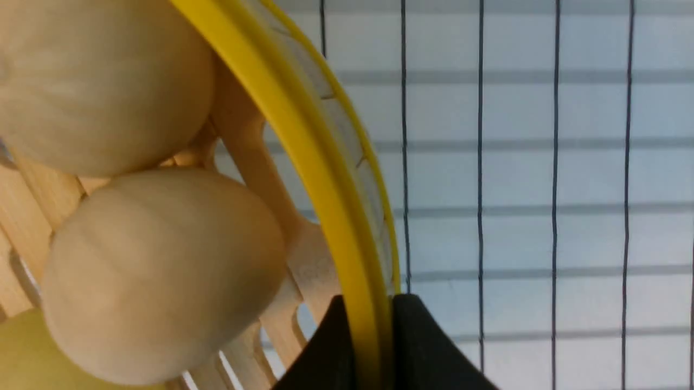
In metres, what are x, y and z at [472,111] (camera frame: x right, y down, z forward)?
(0.070, -0.057, 0.301)

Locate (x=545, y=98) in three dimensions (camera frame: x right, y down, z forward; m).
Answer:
(0.116, -0.065, 0.303)

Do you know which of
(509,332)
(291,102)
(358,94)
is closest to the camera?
(291,102)

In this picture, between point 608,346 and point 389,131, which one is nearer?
point 389,131

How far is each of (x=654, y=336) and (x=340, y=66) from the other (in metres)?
0.267

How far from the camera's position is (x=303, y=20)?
0.950 ft

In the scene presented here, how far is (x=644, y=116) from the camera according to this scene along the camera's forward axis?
0.308 m

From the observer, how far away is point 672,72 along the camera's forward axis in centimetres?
30.6

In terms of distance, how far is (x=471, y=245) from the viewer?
31.0cm

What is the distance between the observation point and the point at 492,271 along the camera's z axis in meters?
0.312

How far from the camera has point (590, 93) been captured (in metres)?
0.305

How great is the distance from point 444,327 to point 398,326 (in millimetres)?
226

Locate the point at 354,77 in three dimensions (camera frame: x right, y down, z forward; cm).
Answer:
(-0.2, -7.6, 29.4)

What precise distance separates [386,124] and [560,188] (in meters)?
0.117

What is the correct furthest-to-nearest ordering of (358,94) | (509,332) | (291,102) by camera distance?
1. (509,332)
2. (358,94)
3. (291,102)

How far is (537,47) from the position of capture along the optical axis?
0.983ft

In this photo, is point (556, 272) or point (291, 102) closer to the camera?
point (291, 102)

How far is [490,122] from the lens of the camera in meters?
0.303

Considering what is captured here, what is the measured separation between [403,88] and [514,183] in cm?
9.2

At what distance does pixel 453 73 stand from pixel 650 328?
0.210 metres

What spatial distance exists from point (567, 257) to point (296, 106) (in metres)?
0.280

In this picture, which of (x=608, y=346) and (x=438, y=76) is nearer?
(x=438, y=76)

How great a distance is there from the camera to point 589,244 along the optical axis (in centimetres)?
31.4
